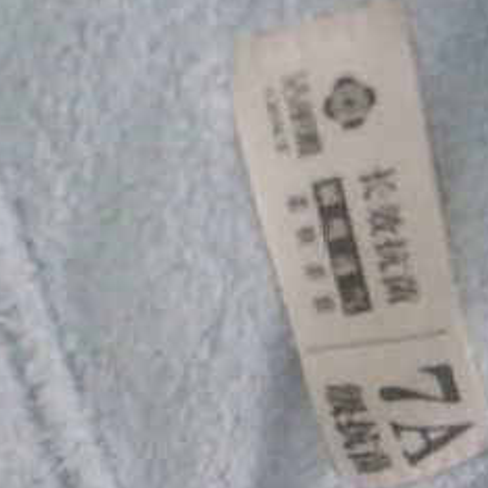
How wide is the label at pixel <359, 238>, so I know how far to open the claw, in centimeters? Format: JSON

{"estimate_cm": 2.1}

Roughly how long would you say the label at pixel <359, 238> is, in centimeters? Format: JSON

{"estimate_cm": 5.8}

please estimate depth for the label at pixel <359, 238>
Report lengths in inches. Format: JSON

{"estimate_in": 4.7}

